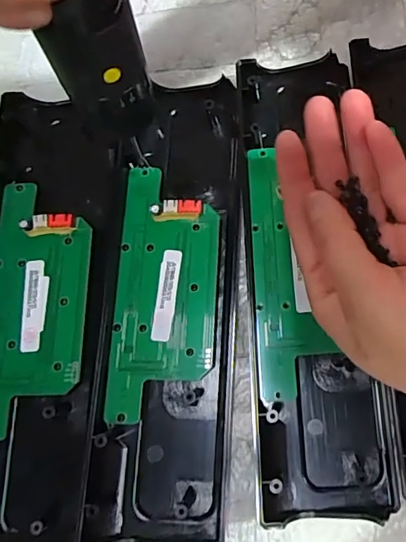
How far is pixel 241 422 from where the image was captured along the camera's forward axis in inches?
10.12

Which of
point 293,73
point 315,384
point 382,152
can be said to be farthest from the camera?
point 293,73

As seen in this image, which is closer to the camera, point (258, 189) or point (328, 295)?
point (328, 295)

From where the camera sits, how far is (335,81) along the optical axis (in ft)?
0.898

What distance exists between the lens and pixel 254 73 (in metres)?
0.279

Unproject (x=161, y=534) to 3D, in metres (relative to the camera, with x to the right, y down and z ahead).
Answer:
(-0.018, 0.126, 0.249)

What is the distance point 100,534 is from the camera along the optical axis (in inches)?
9.82

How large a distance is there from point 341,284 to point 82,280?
155 millimetres

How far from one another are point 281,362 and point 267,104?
0.507 feet

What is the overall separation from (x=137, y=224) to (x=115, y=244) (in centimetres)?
1.7

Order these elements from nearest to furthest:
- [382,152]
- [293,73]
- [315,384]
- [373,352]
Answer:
[373,352] → [382,152] → [315,384] → [293,73]

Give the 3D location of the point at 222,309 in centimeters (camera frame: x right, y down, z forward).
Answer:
(1.2, 2.0, 26.9)

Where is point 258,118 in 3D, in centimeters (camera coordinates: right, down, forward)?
(3.5, -9.5, 28.3)

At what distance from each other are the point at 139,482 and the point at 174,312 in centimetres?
8.7

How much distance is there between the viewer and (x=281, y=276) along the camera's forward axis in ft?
0.840

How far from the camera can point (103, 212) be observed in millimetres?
283

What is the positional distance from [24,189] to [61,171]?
23 mm

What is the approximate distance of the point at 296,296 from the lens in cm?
25.3

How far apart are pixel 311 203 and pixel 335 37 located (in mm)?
159

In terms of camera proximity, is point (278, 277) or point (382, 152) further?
point (278, 277)

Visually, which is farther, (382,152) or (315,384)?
(315,384)

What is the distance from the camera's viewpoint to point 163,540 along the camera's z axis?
0.248 meters

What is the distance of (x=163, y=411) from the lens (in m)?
0.262
